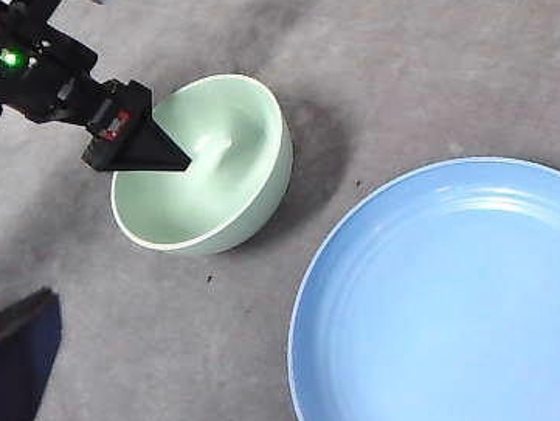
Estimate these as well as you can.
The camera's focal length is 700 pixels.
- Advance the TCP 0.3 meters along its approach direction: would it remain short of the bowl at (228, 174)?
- Yep.
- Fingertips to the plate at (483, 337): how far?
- 273 millimeters.
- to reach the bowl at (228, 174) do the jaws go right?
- Nope.
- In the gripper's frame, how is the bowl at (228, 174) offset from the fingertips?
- 64 millimeters left; 136 millimeters down; 364 millimeters forward.
